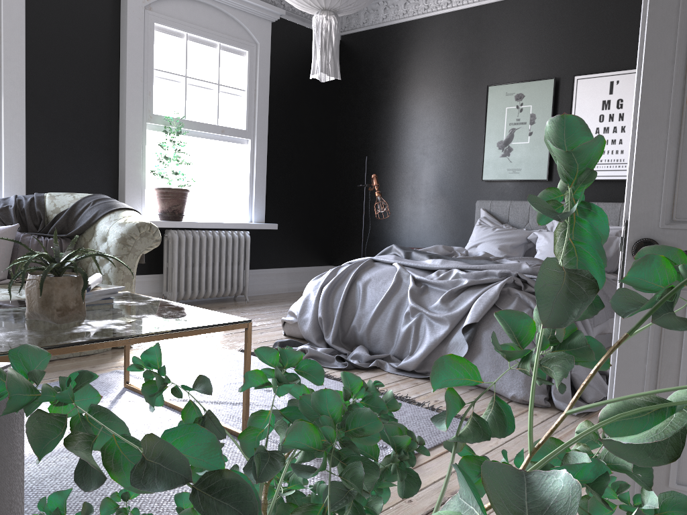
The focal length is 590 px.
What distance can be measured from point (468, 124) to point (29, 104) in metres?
4.59

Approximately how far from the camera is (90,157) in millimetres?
5768

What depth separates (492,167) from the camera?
22.1ft

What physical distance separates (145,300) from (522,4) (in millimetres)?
5447

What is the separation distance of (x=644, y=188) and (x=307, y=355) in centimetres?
283

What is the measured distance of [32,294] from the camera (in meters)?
2.37

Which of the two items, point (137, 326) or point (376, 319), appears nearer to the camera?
point (137, 326)

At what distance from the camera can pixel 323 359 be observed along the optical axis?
4191 millimetres

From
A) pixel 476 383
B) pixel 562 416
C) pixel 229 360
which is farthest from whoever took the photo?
pixel 229 360

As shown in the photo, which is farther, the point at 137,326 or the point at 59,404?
the point at 137,326

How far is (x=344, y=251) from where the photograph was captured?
27.3 ft

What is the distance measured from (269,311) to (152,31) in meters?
3.09

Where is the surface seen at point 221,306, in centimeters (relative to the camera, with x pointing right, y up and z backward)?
(-133, -41, -648)

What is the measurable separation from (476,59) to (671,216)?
18.4 ft

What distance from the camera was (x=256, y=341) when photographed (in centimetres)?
483

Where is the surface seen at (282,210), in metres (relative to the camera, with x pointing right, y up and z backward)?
(-0.79, 0.77, -7.72)

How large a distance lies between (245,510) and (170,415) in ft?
9.61

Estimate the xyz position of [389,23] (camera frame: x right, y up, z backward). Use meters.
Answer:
(0.59, 3.16, -7.64)

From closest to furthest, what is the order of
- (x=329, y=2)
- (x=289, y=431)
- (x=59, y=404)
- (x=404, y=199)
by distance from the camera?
(x=59, y=404) < (x=289, y=431) < (x=329, y=2) < (x=404, y=199)

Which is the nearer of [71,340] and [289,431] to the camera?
[289,431]

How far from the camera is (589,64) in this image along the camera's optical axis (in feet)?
19.9

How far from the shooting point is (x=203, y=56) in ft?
21.4

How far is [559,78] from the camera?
6.25 m
